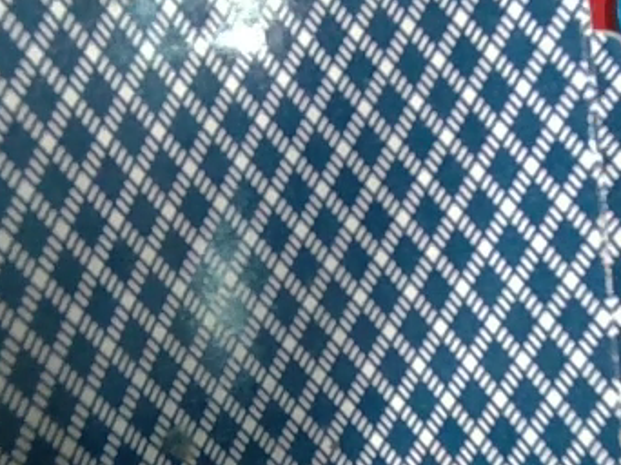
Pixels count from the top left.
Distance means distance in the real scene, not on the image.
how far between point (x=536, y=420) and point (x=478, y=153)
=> Straight line: 2.3 cm.
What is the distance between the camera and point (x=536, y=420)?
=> Roughly 5.9 cm from the viewpoint.
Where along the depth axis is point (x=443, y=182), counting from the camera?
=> The camera is 5.7 cm from point (x=443, y=182).
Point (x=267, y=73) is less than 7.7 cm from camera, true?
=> yep
